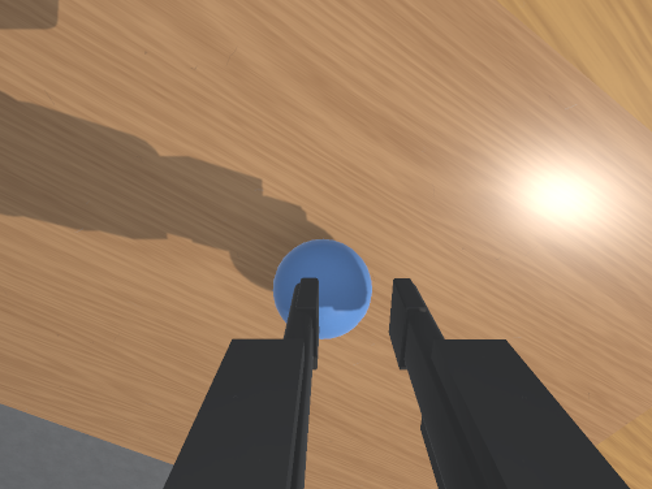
1. For the ball at (x=336, y=284) and pixel (x=579, y=319), whose distance to the camera is larger?
pixel (x=579, y=319)
2. Distance of pixel (x=579, y=319) relative to the ball at (x=336, y=284)? (in mm) Leave out the unit.
165
3. Depth to pixel (x=150, y=195), please. (in mm) Leave out the unit.
158
4. Say how far pixel (x=61, y=211) is from pixel (x=497, y=176). (in mm) Leave out the unit.
230
5. In this picture, how far from the camera is pixel (x=497, y=176)? (in mm) Leave out the unit.
151
6. I'd like the distance from the camera to pixel (x=491, y=167). (in mm) Leave out the unit.
149
7. How far from the camera would you say pixel (x=184, y=30) is? (in mm) Leave out the unit.
130
8. I wonder if pixel (x=61, y=211) is further away from the camera than pixel (x=367, y=108). True or false?
true
